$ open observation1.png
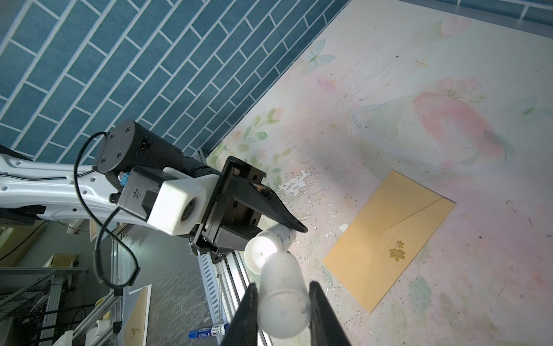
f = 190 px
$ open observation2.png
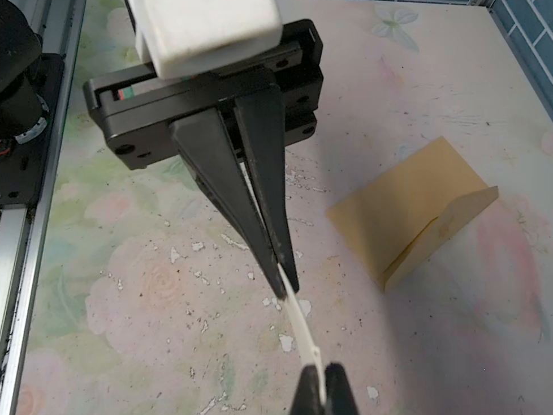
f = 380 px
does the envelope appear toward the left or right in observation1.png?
right
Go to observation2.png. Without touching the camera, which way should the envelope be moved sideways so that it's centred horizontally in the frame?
left
